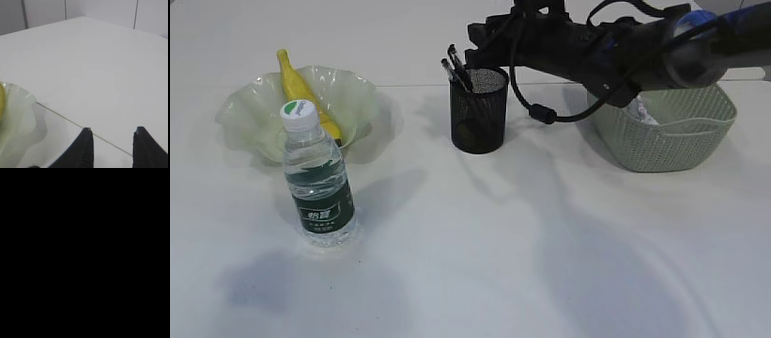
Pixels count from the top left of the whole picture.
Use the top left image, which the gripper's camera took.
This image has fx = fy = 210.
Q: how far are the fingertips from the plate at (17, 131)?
25.4 cm
